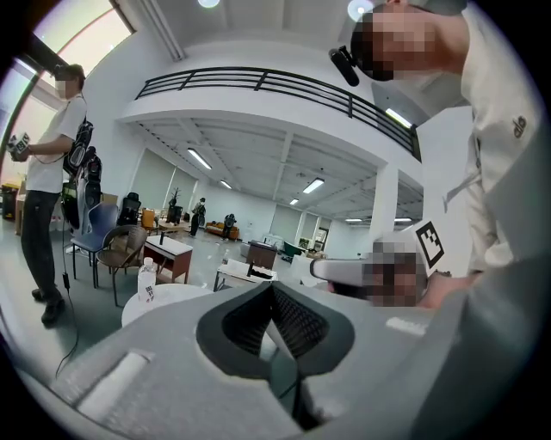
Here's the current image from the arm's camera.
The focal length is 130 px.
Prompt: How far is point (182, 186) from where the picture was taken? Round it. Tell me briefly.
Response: Point (182, 186) sits 4.8 m from the camera.

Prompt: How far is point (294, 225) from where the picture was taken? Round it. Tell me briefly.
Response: Point (294, 225) sits 5.1 m from the camera.

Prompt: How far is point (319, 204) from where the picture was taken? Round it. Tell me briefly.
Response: Point (319, 204) sits 4.7 m from the camera.

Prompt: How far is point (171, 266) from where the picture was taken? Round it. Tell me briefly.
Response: Point (171, 266) sits 1.5 m from the camera.

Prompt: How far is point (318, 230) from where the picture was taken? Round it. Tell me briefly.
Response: Point (318, 230) sits 4.8 m from the camera.

